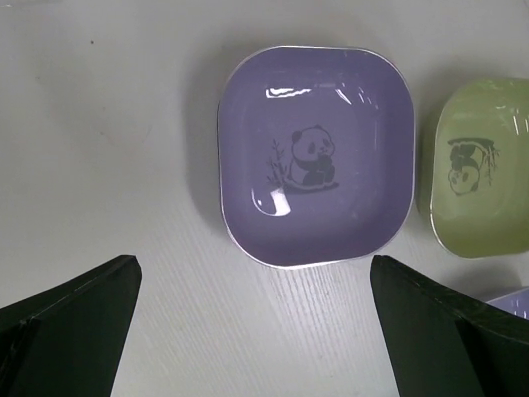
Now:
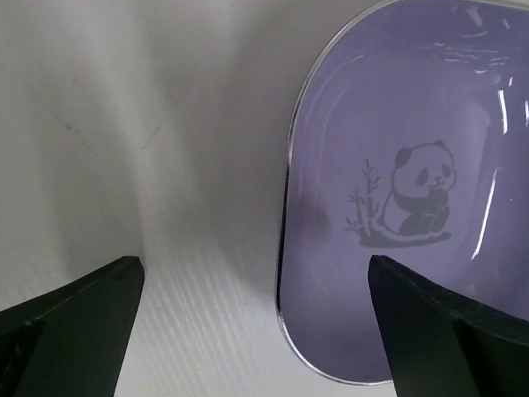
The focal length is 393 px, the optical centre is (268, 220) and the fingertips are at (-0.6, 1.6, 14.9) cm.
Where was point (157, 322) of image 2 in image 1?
[157, 247]
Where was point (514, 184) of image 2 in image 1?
[370, 148]
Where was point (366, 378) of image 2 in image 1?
[293, 264]
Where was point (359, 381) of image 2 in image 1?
[289, 266]
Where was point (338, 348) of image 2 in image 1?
[275, 250]
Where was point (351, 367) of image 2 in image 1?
[284, 259]
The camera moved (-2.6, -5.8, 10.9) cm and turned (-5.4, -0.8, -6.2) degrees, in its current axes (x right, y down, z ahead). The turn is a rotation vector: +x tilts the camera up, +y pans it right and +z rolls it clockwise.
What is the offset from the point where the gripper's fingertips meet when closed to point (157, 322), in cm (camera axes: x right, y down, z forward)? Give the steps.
Same point in image 1: (157, 247)
Lens distortion: small
With the camera's turn undone = (157, 247) rotated by (5.4, 0.8, 6.2) degrees = (163, 198)
Disparity in y = 198 - 322 = -124 px
Pixels from centre = 198 - 220 = -22 px
Depth = (focal length * move down - pixels from centre * move ahead) / disparity = (393 * (-5.8) - (-22) * 10.9) / (-124) = (-2279.4 - (-239.8)) / (-124) = -2039.6 / (-124) = 16.4 cm
Right of the camera = (x - centre x) * depth / focal length = (157 - 268) * 16.4 / 393 = -4.6 cm
Down from the camera = (y - centre y) * depth / focal length = (322 - 220) * 16.4 / 393 = 4.3 cm
From the fingertips = (right, down, depth) - fingertips = (-4.6, 4.3, 16.4) - (-0.6, 1.6, 14.9) = (-4.0, 2.7, 1.5) cm
Between the fingers? no
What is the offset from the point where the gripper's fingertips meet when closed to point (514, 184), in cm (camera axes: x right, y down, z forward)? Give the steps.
Same point in image 1: (370, 148)
Lens distortion: small
With the camera's turn undone = (370, 148) rotated by (5.4, 0.8, 6.2) degrees = (387, 121)
Disparity in x = 387 - 514 = -127 px
Pixels from centre = 387 - 268 = 119 px
Depth = (focal length * move right - pixels from centre * move ahead) / disparity = (393 * (-2.6) - 119 * 10.9) / (-127) = (-1021.8 - 1297.1) / (-127) = -2318.9 / (-127) = 18.3 cm
Right of the camera = (x - centre x) * depth / focal length = (514 - 268) * 18.3 / 393 = 11.5 cm
Down from the camera = (y - centre y) * depth / focal length = (184 - 220) * 18.3 / 393 = -1.7 cm
From the fingertips = (right, down, depth) - fingertips = (11.5, -1.7, 18.3) - (-0.6, 1.6, 14.9) = (12.1, -3.3, 3.4) cm
Between the fingers? no
